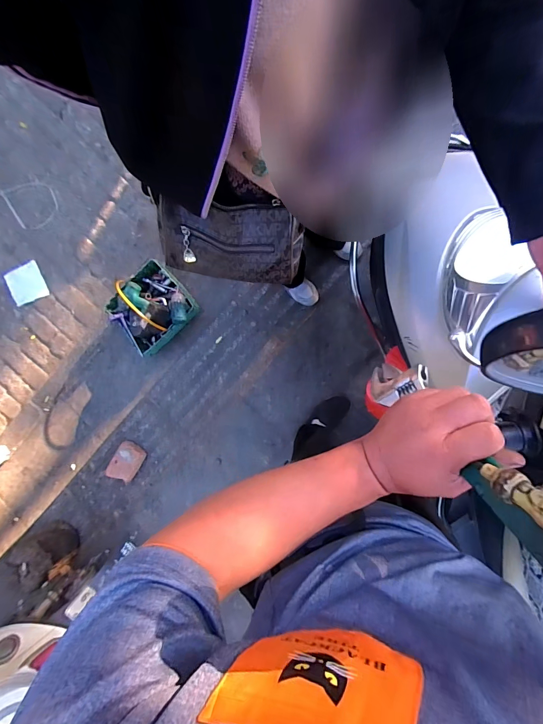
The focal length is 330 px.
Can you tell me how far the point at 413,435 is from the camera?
0.319 m

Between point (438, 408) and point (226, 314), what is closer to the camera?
point (438, 408)

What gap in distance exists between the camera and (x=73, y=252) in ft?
5.193

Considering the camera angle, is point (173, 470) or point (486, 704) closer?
point (486, 704)

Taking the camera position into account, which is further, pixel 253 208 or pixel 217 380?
pixel 217 380

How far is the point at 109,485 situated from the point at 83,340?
2.225 feet

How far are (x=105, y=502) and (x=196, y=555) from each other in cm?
150.1

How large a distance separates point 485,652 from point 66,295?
5.868 feet

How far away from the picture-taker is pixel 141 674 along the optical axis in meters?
0.217

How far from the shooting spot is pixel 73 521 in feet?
5.252

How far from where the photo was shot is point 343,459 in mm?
362

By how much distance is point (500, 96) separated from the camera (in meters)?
0.349

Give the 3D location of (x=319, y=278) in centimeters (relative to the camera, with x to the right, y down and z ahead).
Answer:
(20.0, -34.3, 137.3)

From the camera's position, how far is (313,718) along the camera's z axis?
17.5cm

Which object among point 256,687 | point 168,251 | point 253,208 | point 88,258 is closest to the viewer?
point 256,687

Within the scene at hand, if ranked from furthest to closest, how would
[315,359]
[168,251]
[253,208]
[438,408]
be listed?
[315,359]
[168,251]
[253,208]
[438,408]

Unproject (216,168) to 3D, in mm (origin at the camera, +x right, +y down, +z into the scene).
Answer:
(-54, -192, 329)

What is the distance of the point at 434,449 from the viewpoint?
11.95 inches

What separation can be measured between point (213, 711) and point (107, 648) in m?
0.089

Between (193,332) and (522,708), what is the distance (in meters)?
1.407

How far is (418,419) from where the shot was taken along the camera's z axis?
322mm

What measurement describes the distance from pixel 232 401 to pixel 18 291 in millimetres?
1169

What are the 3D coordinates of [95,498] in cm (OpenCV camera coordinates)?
(-82.0, 63.3, 154.5)
